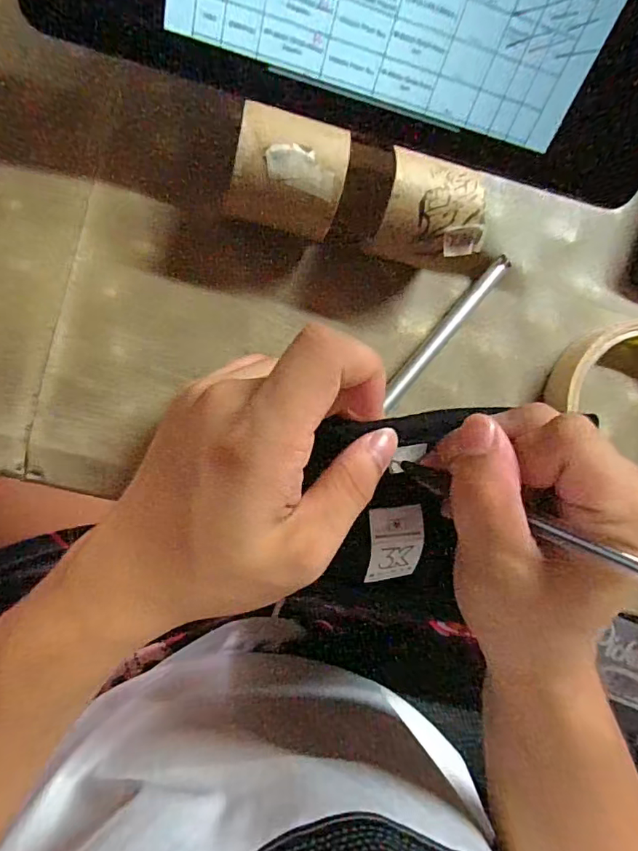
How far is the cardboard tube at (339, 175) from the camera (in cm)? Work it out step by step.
Endpoints: (234, 157), (485, 231)
True span ~ 11.2 cm
Span in the image = sqrt((485 - 234)**2 + (231 - 157)**2) = 262 px
Focal length ~ 500 px
Depth = focal length * true span / span in the image = 500 * 11.2 / 262 = 21.4 cm
